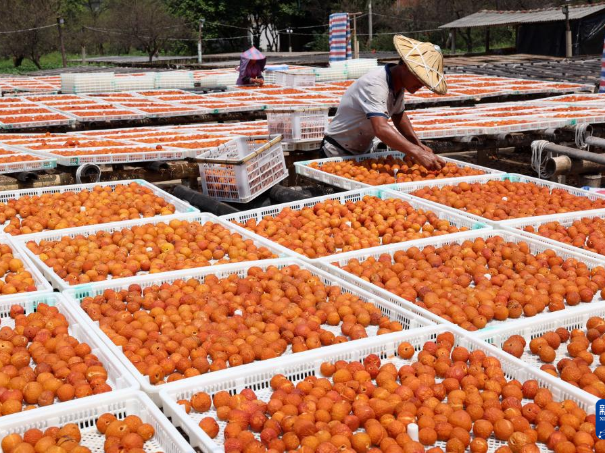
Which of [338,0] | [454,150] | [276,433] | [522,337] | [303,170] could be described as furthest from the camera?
[338,0]

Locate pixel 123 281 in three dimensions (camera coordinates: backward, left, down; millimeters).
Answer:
(-3589, 974, 298)

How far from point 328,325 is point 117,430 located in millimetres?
1221

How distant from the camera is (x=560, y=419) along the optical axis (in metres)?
2.28

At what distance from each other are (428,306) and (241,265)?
1150 mm

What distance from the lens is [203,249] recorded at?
425 centimetres

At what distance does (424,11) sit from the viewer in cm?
3924

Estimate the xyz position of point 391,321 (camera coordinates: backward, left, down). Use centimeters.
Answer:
(-315, -42, 45)

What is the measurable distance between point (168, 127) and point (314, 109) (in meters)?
2.91

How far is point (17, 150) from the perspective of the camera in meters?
6.99

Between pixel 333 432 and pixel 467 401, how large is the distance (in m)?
0.54

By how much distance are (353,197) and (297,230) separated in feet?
3.16

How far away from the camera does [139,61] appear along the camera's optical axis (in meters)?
35.9

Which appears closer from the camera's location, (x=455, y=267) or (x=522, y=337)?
(x=522, y=337)

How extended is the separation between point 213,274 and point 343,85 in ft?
37.5

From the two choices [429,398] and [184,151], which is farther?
[184,151]

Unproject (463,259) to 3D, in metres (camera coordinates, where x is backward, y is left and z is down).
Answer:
(-3.93, -0.96, 0.20)

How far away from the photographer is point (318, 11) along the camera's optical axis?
41.8 meters

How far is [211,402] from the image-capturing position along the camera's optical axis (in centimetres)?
248

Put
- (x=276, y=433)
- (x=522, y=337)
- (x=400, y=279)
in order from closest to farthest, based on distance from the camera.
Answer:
(x=276, y=433)
(x=522, y=337)
(x=400, y=279)

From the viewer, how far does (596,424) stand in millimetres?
2218

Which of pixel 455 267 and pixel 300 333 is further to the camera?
pixel 455 267

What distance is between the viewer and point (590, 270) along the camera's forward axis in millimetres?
3734
